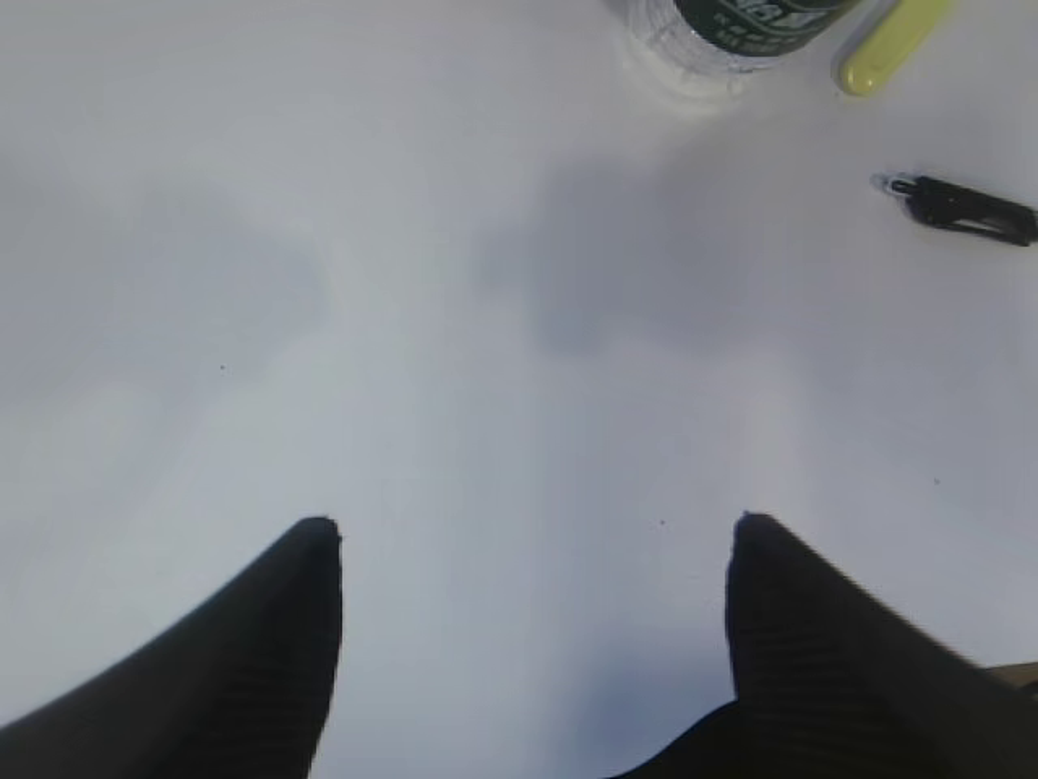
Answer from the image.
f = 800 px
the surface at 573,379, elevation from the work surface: 0.0 centimetres
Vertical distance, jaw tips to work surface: 15.2 centimetres
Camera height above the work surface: 27.1 centimetres
